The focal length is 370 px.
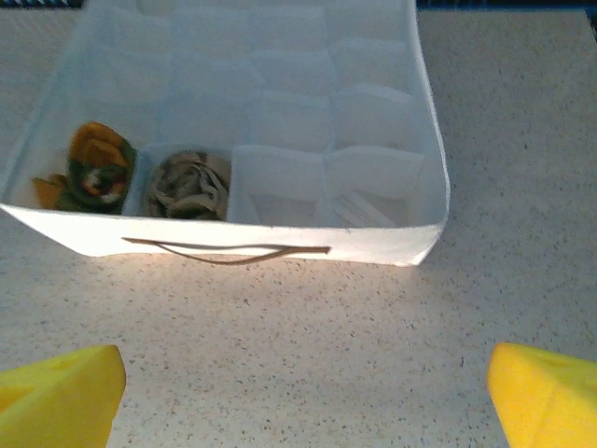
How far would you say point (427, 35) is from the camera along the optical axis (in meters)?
0.468

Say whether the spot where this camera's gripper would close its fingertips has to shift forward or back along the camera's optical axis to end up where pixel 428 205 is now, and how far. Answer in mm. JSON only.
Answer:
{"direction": "forward", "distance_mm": 182}

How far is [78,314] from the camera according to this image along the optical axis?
0.336 metres

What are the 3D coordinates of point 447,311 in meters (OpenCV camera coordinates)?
(0.129, 0.073, 0.319)

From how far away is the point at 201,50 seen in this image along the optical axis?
14.07 inches

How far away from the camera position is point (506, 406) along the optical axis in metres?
0.087

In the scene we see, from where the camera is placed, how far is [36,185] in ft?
0.921

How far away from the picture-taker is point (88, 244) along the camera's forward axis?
319 millimetres

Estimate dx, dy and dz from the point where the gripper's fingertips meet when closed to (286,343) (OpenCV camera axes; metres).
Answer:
(-0.013, 0.065, 0.222)

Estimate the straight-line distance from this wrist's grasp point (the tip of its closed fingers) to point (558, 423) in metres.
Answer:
0.054

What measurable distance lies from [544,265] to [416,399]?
171mm

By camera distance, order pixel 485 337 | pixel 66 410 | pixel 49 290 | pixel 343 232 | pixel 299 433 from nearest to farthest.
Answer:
pixel 66 410, pixel 343 232, pixel 299 433, pixel 485 337, pixel 49 290

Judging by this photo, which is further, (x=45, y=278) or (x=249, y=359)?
(x=45, y=278)

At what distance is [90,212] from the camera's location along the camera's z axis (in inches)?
11.12

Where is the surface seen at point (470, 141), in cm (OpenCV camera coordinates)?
(18.5, -9.4, 39.4)

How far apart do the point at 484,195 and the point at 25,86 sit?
0.572 meters

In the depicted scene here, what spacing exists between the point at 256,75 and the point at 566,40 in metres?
0.399

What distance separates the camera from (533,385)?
0.076 metres

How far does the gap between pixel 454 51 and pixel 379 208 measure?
0.267 m

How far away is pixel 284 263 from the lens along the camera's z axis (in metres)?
0.345

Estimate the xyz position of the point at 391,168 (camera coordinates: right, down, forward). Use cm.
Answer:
(7.4, -4.8, 29.6)

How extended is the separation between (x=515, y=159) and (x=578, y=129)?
85 millimetres

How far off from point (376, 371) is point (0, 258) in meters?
0.381

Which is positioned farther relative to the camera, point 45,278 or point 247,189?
point 45,278

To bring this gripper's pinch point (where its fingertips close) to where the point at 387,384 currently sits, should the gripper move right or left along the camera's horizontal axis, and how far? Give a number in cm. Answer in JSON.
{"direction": "right", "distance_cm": 7.0}

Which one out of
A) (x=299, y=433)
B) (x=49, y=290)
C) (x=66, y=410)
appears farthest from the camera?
(x=49, y=290)

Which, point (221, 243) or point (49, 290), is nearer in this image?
point (221, 243)
